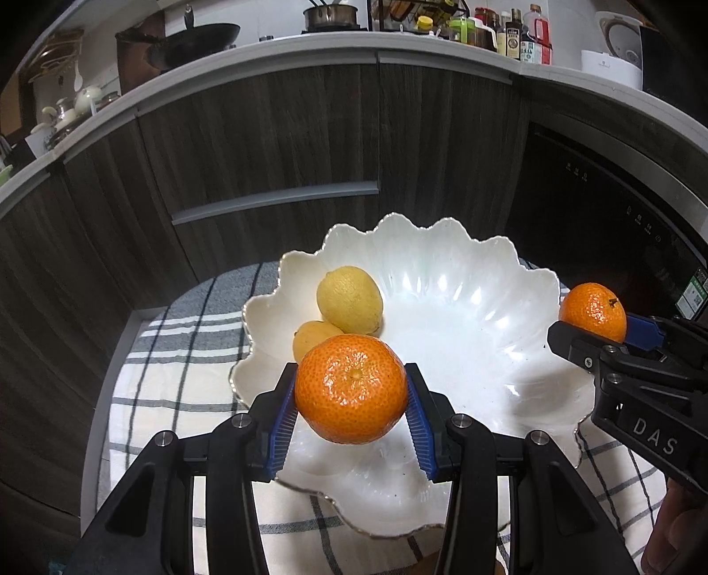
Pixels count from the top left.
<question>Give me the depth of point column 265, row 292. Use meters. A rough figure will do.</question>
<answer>roughly 0.31m</answer>
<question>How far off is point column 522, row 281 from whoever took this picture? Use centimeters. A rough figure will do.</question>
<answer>roughly 23cm</answer>
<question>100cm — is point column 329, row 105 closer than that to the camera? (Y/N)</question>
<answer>Y</answer>
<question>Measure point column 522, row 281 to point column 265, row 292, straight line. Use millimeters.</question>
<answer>roughly 283mm</answer>
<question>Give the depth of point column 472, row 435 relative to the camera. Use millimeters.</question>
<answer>roughly 64mm</answer>
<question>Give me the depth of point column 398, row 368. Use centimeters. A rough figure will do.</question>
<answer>roughly 10cm</answer>
